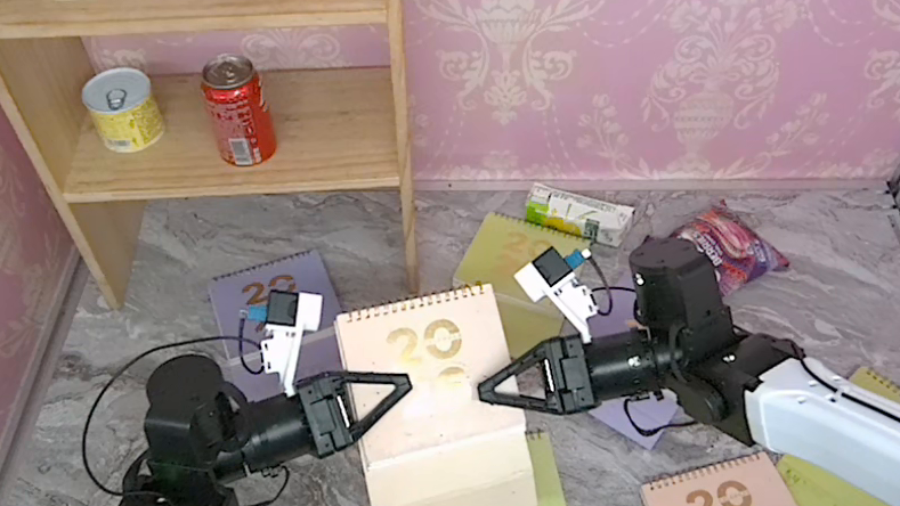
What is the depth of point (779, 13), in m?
1.041
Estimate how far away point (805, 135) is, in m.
1.200
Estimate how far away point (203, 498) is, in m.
0.658
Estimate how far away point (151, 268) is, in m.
1.142
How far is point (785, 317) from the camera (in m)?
1.091
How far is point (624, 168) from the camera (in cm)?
125.0
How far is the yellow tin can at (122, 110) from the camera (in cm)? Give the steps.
Edges: (122, 66), (122, 153)
Real size ≈ 9.9 cm
Size in the image = 153 - 66 = 87 px
Focal length ≈ 850 px
Distance from the camera = focal length · real size / size in the image = 850 · 9.9 / 87 = 96.7 cm
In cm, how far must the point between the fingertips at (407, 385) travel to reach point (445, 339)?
5.4
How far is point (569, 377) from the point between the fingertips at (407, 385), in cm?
15.0
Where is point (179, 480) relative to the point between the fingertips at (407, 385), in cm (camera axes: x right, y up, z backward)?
-17.2, -5.9, 10.4
